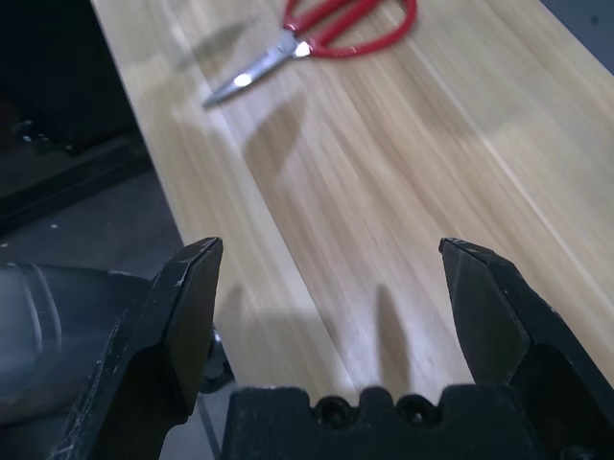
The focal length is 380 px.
Looking through the camera, the surface at (328, 334) is about 19.3 centimetres away.
The scissors at (336, 24) are at a depth of 26.4 centimetres.
Of the two, the surface at (304, 46) and the surface at (53, 233), the farther is the surface at (53, 233).
From the lens, the surface at (205, 157) is about 23.5 centimetres away.
The surface at (190, 213) appears at a camera distance of 22.2 centimetres.
As far as I can tell, the surface at (397, 108) is 24.0 centimetres from the camera.
The range from the camera to the surface at (519, 128) is 22.9 centimetres.
The distance of the surface at (53, 233) from the scissors at (336, 24) is about 86.8 centimetres.
